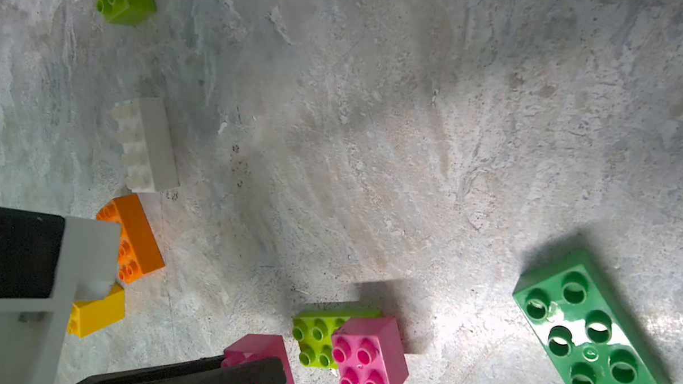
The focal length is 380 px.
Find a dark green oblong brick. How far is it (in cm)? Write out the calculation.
Position in the image: (595, 345)
Edge pixels: (557, 373), (635, 324)
Apparent span = √((635 - 557)² + (373 - 324)²) = 92 px
Physical span ≈ 3.5 cm
Depth = focal length × physical span / apparent span = 380 × 3.5 / 92 = 14.5 cm
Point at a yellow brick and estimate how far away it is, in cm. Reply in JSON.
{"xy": [95, 313], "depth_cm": 34.5}
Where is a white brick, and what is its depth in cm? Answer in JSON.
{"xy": [145, 145], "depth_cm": 27.4}
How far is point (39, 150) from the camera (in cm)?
39.3
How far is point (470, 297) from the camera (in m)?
0.193
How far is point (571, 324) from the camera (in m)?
0.154
